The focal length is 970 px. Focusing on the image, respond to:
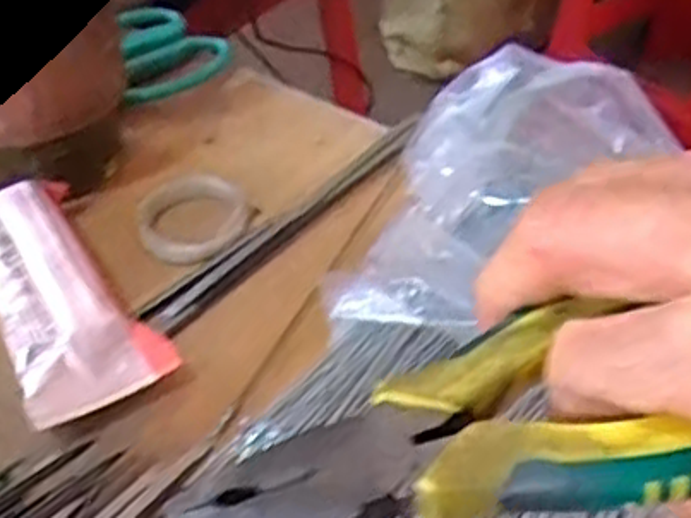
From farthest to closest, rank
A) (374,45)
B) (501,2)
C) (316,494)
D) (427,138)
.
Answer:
1. (374,45)
2. (501,2)
3. (427,138)
4. (316,494)

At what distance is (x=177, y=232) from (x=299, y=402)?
117mm

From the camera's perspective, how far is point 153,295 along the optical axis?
0.396m

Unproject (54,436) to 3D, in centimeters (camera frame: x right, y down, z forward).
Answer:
(-9.9, 6.0, 33.1)

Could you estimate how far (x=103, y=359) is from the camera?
0.348m

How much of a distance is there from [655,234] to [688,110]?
1.353 meters

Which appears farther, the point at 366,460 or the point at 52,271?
the point at 52,271

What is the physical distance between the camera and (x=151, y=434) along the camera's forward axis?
0.335m

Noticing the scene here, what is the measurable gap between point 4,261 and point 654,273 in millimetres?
272

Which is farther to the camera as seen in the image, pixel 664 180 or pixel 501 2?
pixel 501 2

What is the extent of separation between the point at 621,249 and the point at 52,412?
0.727 ft

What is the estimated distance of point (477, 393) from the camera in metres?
0.193

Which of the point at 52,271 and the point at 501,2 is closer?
the point at 52,271

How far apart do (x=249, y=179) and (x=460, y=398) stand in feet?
0.957

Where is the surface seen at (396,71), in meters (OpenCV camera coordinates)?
(0.093, -0.341, 1.767)

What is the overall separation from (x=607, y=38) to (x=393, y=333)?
1.264 metres

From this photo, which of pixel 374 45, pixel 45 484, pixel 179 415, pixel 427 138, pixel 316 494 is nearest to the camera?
pixel 316 494

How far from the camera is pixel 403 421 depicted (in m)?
0.192

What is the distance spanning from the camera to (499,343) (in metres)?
0.199

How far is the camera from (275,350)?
368 millimetres

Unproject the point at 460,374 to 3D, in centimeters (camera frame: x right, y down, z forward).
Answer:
(2.3, 2.3, 19.4)

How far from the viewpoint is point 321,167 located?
1.528 feet

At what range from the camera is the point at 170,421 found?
1.121ft
